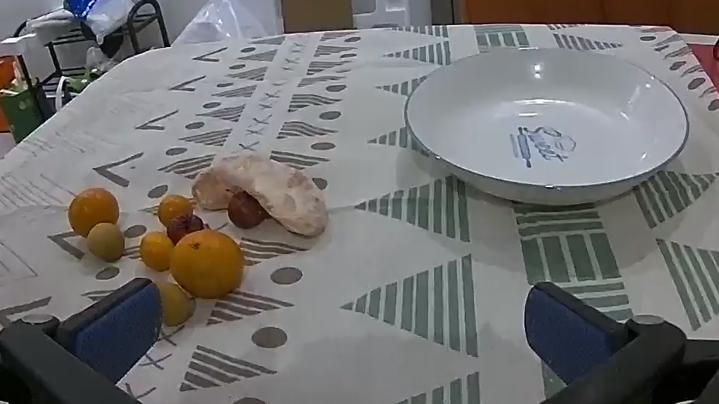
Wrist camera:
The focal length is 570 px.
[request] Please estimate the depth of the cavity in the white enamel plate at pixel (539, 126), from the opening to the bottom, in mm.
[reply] 33mm
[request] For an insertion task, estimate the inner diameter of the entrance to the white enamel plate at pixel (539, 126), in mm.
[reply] 191mm
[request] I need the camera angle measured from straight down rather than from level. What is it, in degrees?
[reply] 54 degrees
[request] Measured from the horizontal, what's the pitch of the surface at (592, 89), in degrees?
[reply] 38 degrees
